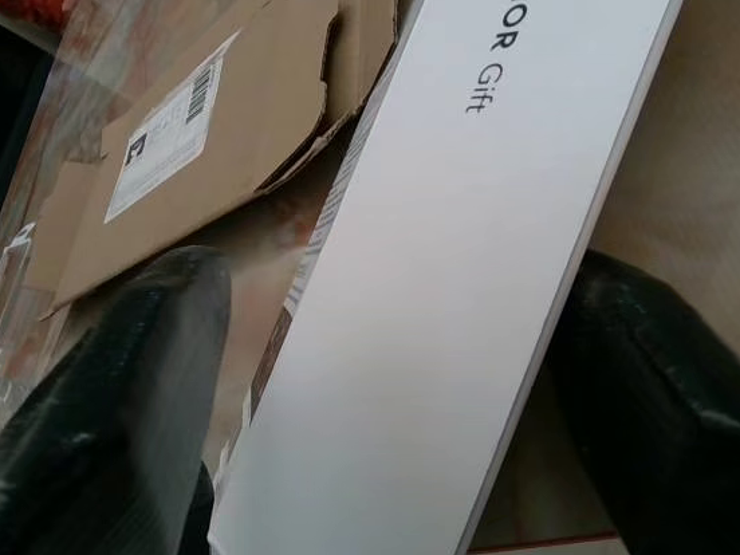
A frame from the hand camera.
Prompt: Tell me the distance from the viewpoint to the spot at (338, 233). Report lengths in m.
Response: 0.125 meters

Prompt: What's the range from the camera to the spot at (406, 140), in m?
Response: 0.117 meters

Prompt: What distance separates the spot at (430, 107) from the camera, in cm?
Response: 11.4 centimeters

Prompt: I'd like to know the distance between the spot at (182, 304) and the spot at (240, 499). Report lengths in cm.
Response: 5.4 centimeters

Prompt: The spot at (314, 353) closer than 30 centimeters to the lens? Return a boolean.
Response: true

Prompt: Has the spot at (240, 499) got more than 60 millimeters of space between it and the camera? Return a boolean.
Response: true

